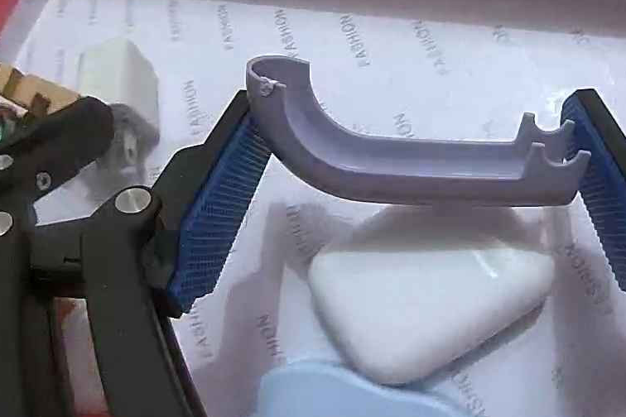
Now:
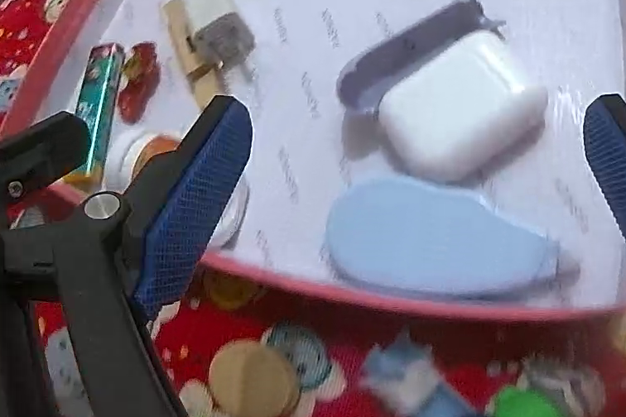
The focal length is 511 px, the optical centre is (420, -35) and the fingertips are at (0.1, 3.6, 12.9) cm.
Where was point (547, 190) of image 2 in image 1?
[542, 382]
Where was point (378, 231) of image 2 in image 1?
out of view
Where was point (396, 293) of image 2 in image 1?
out of view
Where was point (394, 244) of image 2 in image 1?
out of view
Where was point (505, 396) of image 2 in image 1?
out of view
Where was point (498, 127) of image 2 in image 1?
[479, 323]
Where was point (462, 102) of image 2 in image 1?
[428, 284]
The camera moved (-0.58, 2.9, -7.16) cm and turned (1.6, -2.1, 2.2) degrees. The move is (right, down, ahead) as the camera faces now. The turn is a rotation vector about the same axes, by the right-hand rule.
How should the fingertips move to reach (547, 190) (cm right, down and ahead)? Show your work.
In image 1: (542, 382)
Lens distortion: too large to triangulate
Estimated depth ≈ 16.1 cm
Right of the camera ≈ 4.4 cm
Down from the camera ≈ 7.8 cm
From the fingertips = (right, down, depth) − fingertips = (4.4, 7.8, 16.1) − (0.1, 3.6, 12.9) = (4.3, 4.2, 3.2) cm
Is that point where the fingertips would close? no
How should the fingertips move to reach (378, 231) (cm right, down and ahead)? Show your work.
In image 1: out of view, so can't triangulate
Estimated depth ≈ 15.1 cm
Right of the camera ≈ -1.4 cm
Down from the camera ≈ 8.7 cm
From the fingertips = (right, down, depth) − fingertips = (-1.4, 8.7, 15.1) − (0.1, 3.6, 12.9) = (-1.5, 5.1, 2.2) cm
Is that point where the fingertips would close? no
